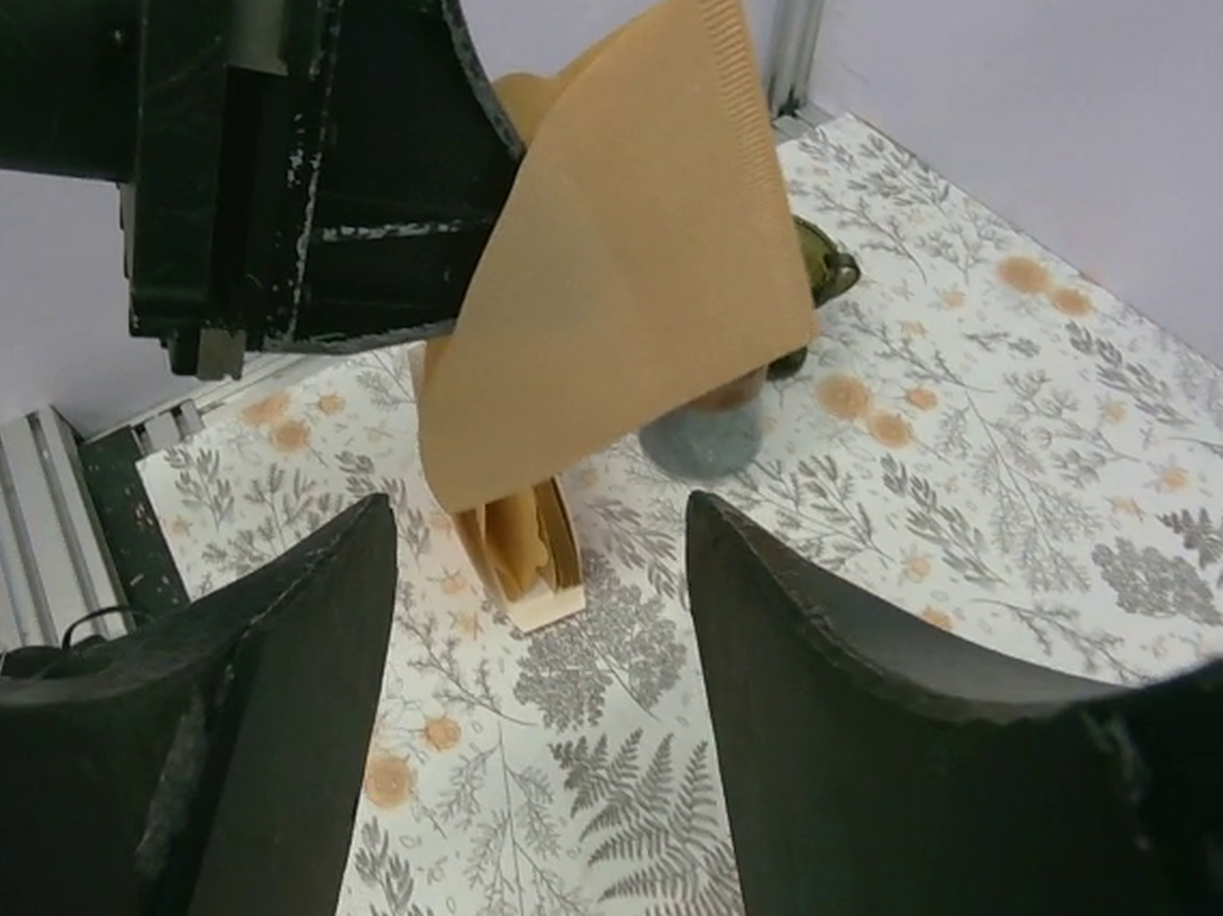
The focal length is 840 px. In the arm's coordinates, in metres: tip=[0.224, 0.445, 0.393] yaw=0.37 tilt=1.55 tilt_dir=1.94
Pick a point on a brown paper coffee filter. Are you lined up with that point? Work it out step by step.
Brown paper coffee filter: at (638, 282)
Where the gripper would land if lowered vertically: (596, 893)
Gap right in the picture ≈ 0.022 m
Gap up in the picture ≈ 0.063 m
Picture right, in the arm's axes = (cos(yaw), sin(yaw)) = (cos(0.37), sin(0.37)) = (0.932, 0.362)
Picture up, in the arm's axes = (-sin(yaw), cos(yaw)) = (-0.362, 0.932)
Move = gap right × picture right + gap up × picture up = 0.022 × (0.932, 0.362) + 0.063 × (-0.362, 0.932) = (-0.002, 0.067) m
New position = tip + move = (0.224, 0.445) + (-0.002, 0.067) = (0.222, 0.512) m
Distance to move = √((-0.002)² + 0.067²) = 0.067 m
Lined up (within 0.02 m)? 0.067 ≥ 0.02, so no
